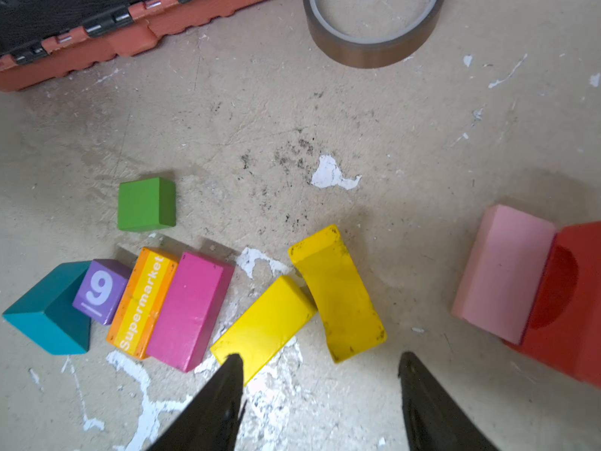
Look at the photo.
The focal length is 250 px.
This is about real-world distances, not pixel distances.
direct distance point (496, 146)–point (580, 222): 59 mm
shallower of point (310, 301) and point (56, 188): point (310, 301)
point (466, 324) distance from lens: 135 mm
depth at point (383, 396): 139 mm
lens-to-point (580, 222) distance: 128 mm
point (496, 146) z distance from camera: 143 mm
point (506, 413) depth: 125 mm
